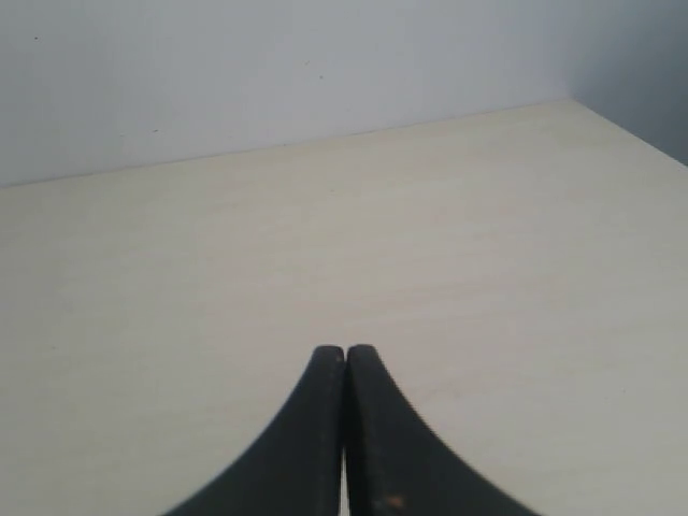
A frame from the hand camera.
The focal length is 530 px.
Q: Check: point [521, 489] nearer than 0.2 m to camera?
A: no
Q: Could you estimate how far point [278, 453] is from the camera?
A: 0.075 m
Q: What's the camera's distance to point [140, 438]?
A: 0.322 m
